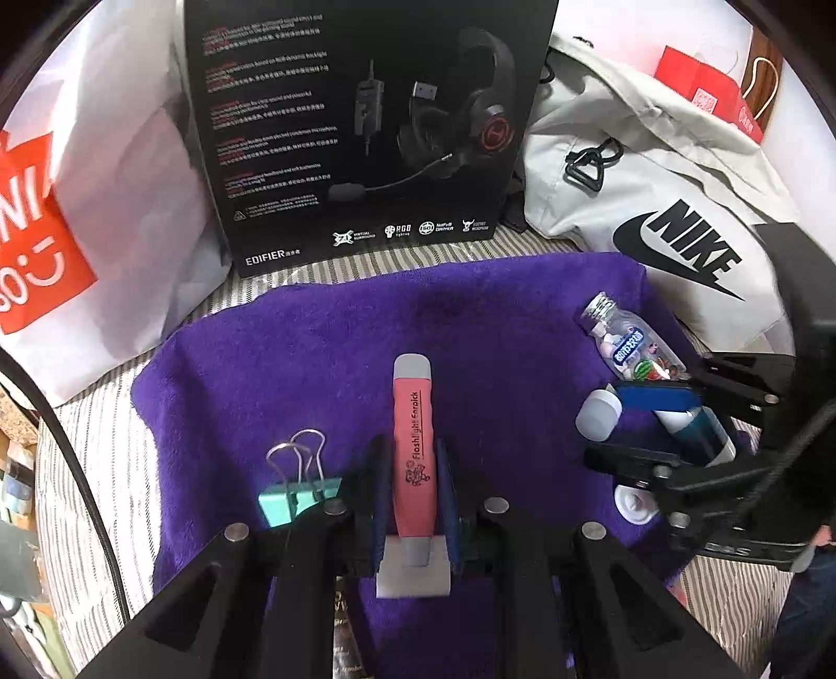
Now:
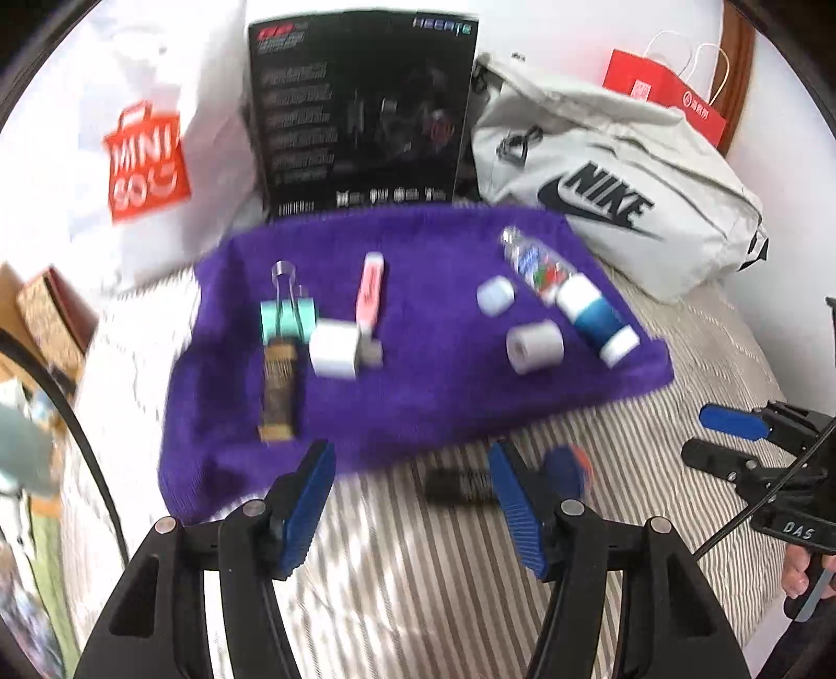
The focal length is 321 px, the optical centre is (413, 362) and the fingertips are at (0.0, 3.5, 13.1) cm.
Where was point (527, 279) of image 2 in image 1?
[624, 374]
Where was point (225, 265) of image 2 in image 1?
[176, 390]
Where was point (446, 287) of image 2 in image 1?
[522, 398]
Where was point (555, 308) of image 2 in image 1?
[653, 416]
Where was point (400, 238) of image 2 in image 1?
[446, 315]
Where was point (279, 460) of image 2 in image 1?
out of view
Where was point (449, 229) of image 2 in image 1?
[513, 296]
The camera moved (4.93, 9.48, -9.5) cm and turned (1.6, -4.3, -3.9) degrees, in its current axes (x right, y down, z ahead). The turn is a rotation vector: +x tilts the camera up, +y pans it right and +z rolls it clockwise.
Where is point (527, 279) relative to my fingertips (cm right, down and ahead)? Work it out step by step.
Same point in image 1: (624, 374)
Lens distortion: too large to triangulate
Depth: about 26.1 cm
Right of the camera: about 10.0 cm
Down from the camera: about -7.3 cm
From the fingertips = (right, down, depth) - fingertips = (10.0, -7.3, 26.1) - (0.0, 3.5, 13.1) = (10.0, -10.8, 13.0) cm
Between the fingers? no
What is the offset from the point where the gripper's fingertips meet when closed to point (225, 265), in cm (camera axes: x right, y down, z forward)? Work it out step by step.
Same point in image 1: (176, 390)
Lens distortion: too large to triangulate
Depth: about 22.5 cm
Right of the camera: about -15.6 cm
Down from the camera: about -8.1 cm
From the fingertips = (right, down, depth) - fingertips = (-15.6, -8.1, 22.5) - (0.0, 3.5, 13.1) = (-15.6, -11.6, 9.4) cm
Between the fingers? no
